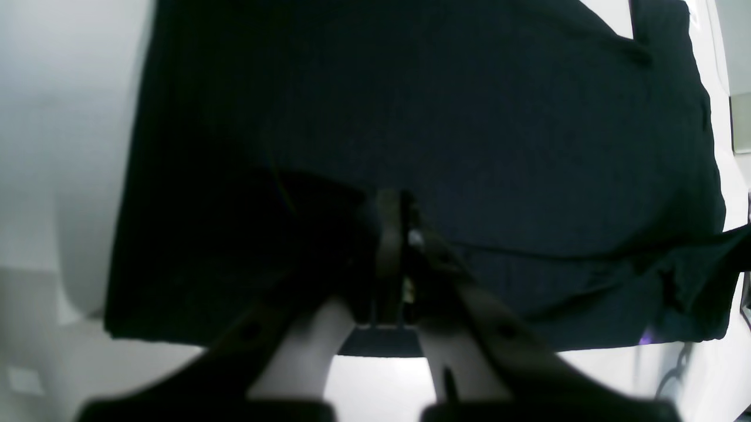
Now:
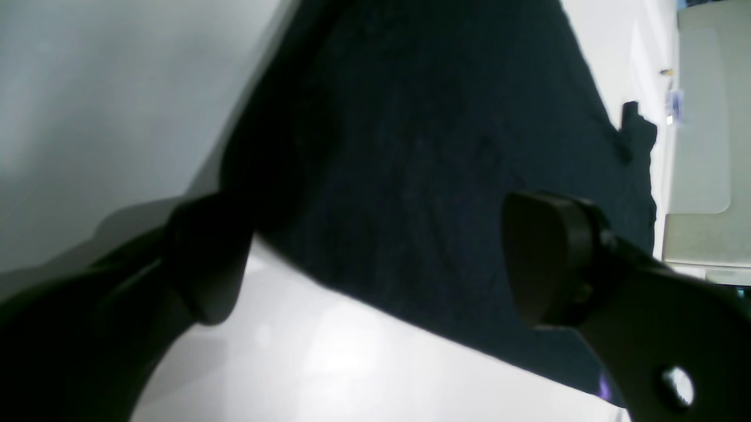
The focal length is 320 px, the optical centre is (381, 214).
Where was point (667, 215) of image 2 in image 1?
[730, 99]
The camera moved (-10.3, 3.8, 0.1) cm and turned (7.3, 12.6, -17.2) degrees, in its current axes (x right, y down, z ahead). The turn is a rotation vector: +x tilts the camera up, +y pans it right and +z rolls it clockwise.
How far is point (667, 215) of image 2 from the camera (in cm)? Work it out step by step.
In image 1: (730, 99)
Lens distortion: too large to triangulate
Depth by eye: about 65.1 cm
